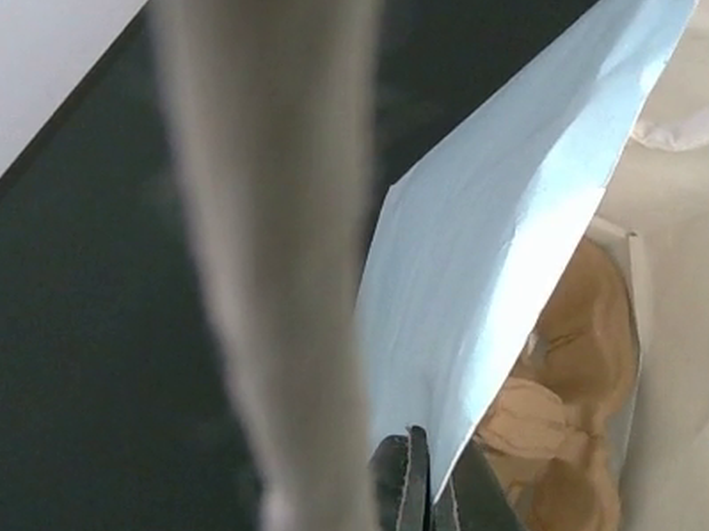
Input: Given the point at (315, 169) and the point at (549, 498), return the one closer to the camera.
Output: the point at (549, 498)
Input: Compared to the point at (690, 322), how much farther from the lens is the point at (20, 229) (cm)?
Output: 23.3 cm
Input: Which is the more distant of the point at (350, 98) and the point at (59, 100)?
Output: the point at (59, 100)
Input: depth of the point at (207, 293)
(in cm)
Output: 46.1 cm
